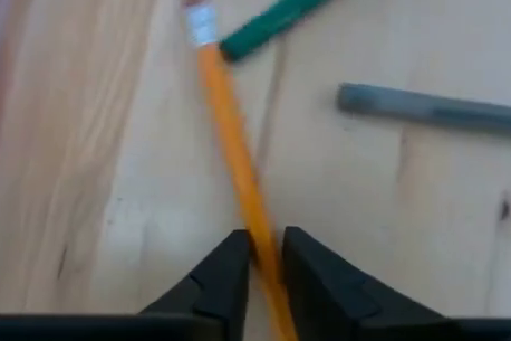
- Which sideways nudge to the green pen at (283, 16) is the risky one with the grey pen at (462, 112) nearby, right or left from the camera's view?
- Right.
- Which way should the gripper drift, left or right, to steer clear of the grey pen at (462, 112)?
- Left.
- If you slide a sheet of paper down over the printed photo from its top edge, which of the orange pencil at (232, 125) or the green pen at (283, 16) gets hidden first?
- The green pen.
